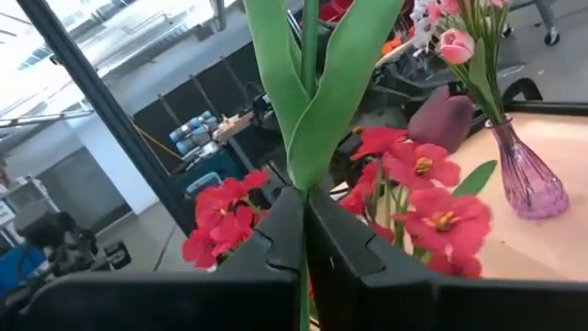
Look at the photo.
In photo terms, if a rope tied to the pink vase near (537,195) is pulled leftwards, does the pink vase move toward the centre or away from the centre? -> Toward the centre.
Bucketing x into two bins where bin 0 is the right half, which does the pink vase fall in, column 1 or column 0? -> Column 0.
